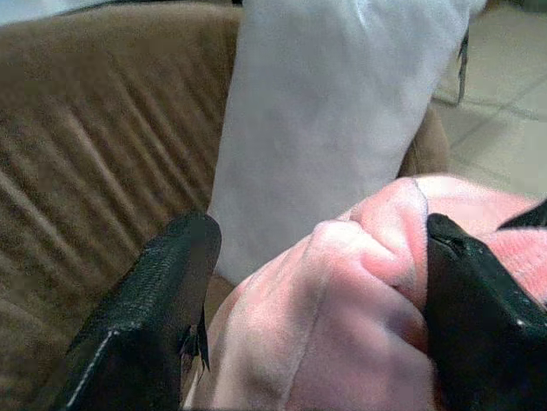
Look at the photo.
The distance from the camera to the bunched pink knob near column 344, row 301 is 7.9 cm.
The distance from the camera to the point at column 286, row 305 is 8.5 cm.
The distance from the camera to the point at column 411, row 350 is 7.8 cm.
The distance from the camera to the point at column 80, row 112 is 45.4 cm.
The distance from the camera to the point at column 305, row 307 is 8.0 cm.
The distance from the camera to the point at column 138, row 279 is 6.6 cm.
